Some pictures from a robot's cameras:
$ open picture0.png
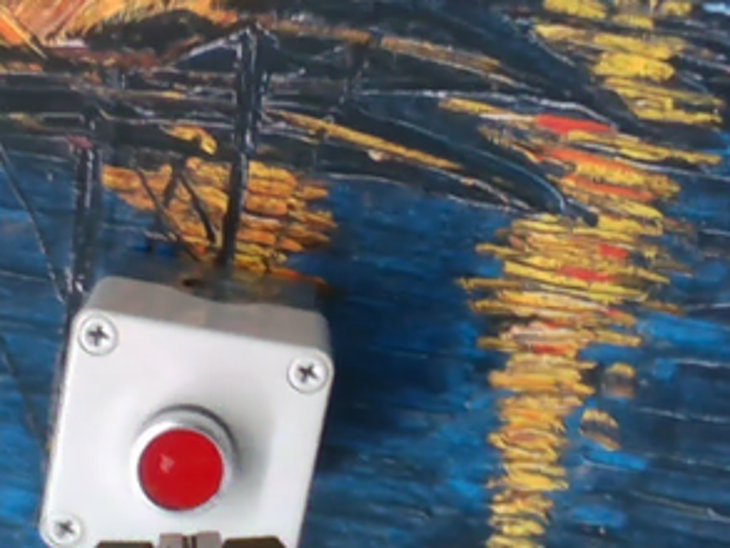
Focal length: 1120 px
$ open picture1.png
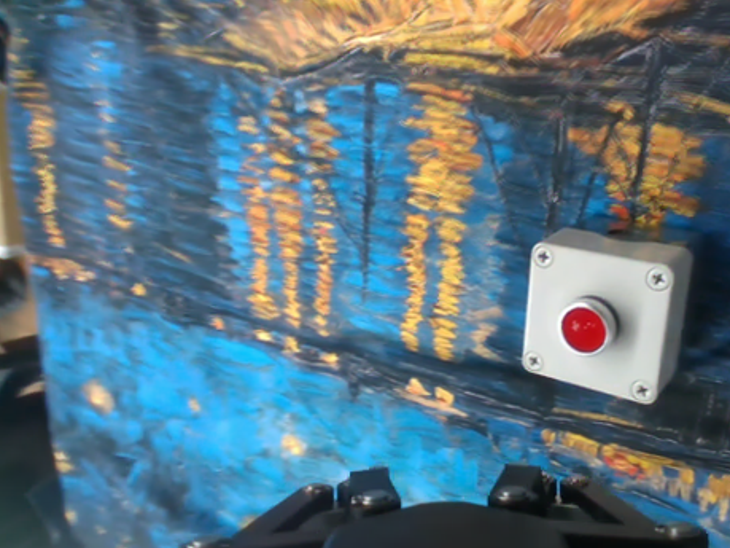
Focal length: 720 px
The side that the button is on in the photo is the right.
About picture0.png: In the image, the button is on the left.
